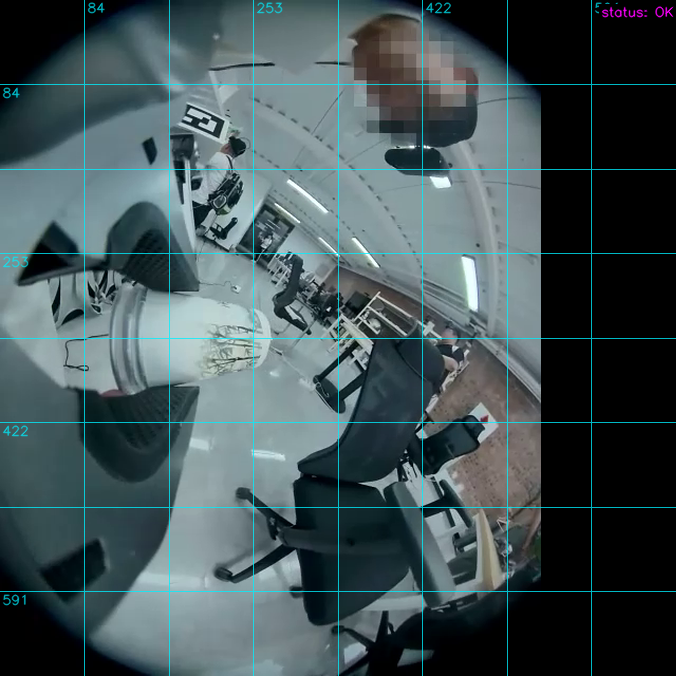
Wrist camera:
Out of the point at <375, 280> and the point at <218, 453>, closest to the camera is the point at <218, 453>.
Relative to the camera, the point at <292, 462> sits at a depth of 0.88 m.
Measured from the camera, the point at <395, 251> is 3.05 m away.
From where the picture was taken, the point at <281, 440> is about 0.97 m away.
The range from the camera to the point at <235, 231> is 4.77 m.
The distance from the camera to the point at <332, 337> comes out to 4.69 m.
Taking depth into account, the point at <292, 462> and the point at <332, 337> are 4.26 m apart.
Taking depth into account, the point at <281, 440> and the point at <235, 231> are 5.88 m apart.
